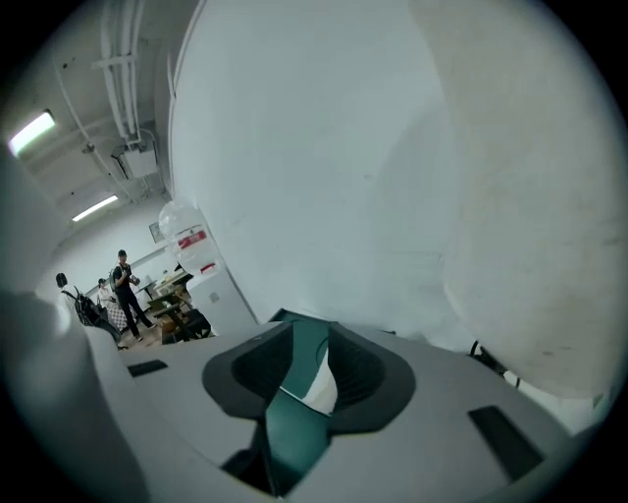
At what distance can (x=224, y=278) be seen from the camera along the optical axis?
91.2 cm

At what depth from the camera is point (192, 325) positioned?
1.240 metres

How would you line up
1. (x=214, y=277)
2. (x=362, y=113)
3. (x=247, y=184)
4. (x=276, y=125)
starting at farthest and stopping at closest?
(x=214, y=277) > (x=247, y=184) > (x=276, y=125) > (x=362, y=113)

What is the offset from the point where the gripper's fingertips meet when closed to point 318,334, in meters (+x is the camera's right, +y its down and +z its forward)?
(0.019, 0.112, 0.149)

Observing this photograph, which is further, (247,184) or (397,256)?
(247,184)

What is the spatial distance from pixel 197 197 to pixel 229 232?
1.707 ft

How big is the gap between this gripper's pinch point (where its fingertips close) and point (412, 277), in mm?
171

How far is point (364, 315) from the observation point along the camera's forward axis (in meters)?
0.277

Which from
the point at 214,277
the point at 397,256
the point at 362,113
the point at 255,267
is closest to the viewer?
the point at 362,113

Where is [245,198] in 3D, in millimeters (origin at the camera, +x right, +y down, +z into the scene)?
(-188, -136, 387)

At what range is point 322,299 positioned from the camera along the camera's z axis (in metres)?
0.346

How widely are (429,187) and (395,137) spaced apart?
6.8 cm

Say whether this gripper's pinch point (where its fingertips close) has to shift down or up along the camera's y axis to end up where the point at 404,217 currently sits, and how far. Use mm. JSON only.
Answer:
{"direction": "up", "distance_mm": 90}

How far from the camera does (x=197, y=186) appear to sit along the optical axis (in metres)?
0.716

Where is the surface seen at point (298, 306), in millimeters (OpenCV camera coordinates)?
(-42, 185, 444)

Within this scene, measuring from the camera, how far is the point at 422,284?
17.9 centimetres

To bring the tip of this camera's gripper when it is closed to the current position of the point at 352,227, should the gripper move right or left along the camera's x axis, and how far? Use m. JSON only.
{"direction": "right", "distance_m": 0.069}

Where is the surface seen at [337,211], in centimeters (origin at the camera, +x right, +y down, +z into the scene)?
(3.9, -5.5, 22.5)

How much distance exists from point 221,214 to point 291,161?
0.502 metres

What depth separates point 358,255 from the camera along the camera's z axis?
9.17 inches

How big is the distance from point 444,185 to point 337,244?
17.5 centimetres

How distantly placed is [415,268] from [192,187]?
124.3cm

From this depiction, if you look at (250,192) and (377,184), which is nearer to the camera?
(377,184)

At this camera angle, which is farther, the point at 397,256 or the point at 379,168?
the point at 397,256

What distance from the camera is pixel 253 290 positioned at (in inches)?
28.02

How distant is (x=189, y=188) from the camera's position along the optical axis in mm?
908

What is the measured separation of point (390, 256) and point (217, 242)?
0.971 metres
